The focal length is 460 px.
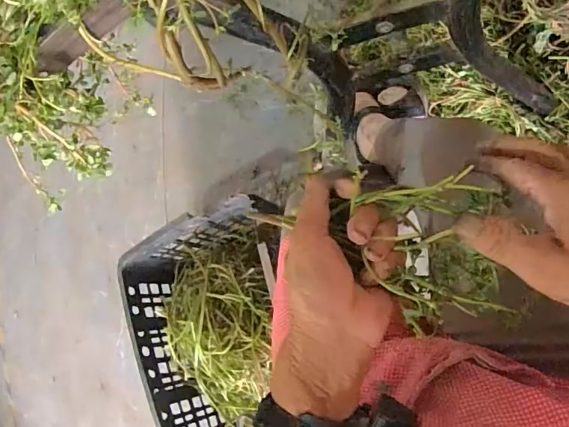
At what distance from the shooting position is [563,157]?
0.244 meters

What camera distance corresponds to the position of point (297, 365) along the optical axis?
26.8 centimetres

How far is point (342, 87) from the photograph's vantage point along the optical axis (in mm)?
699

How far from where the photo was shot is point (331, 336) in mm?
266

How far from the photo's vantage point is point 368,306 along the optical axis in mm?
277

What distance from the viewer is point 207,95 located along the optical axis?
1.285m

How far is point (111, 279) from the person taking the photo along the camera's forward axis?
137.6cm

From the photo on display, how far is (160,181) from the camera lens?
52.85 inches
